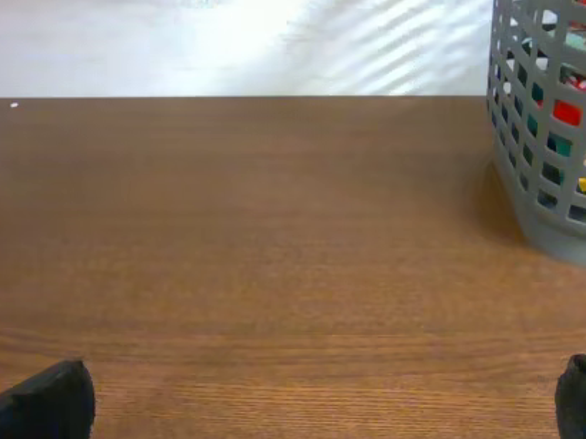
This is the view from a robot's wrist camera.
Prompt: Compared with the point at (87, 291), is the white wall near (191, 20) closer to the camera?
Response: Nope

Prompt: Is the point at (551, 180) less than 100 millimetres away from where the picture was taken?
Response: Nope

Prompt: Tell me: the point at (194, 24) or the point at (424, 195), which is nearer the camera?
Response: The point at (424, 195)

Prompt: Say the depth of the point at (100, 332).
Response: 317 millimetres

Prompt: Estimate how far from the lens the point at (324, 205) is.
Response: 411 millimetres

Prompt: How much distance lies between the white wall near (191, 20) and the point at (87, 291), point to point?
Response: 371 millimetres

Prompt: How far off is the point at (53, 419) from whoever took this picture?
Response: 86 millimetres

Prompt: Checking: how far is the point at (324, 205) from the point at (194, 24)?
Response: 316 millimetres

